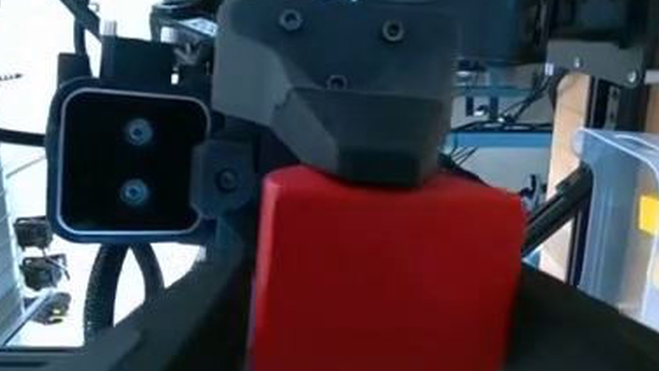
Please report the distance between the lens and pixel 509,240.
8.7 cm.

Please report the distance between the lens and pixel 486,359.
8.8 cm.

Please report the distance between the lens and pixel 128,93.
17.0 cm.

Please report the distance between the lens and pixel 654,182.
46.3 cm.

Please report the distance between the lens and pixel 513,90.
252.2 cm.

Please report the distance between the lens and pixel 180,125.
17.4 cm.

